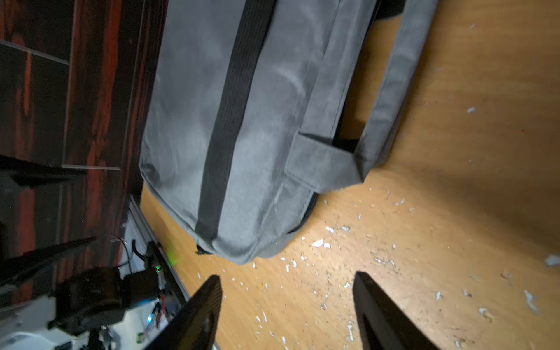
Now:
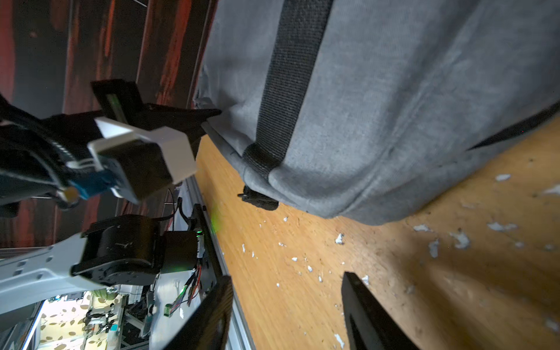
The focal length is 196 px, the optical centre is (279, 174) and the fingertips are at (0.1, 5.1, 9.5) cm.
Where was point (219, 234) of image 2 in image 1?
[177, 266]
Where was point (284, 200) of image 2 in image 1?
[222, 256]
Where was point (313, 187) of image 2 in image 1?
[233, 250]
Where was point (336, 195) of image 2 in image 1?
[242, 255]
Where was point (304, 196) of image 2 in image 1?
[230, 255]
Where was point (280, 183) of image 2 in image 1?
[218, 248]
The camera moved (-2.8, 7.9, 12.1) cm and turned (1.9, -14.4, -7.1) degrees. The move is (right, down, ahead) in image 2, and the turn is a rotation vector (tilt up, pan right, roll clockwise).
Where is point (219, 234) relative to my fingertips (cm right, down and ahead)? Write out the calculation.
In image 1: (177, 266)
Lens distortion: small, but non-square pixels can throw off triangulation
Estimated depth ≈ 33.0 cm
Right of the camera ≈ -10.1 cm
Down from the camera ≈ 9.4 cm
From the fingertips = (right, down, depth) - fingertips = (-10.1, 9.4, 33.0) - (0.1, 5.1, 9.5) = (-10.2, 4.3, 23.5) cm
Is that point where the fingertips would close? no
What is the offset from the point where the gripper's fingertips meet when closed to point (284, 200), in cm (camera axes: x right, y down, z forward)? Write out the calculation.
In image 1: (222, 256)
Lens distortion: small, but non-square pixels can throw off triangulation
Estimated depth ≈ 13.1 cm
Right of the camera = (x - centre x) · depth / focal length = (284 - 279) · 13.1 / 196 = 0.3 cm
Down from the camera = (y - centre y) · depth / focal length = (200 - 174) · 13.1 / 196 = 1.7 cm
From the fingertips = (right, down, depth) - fingertips = (0.3, 1.7, 13.1) - (0.1, 5.1, 9.5) = (0.2, -3.4, 3.6) cm
Is that point where the fingertips would close? no
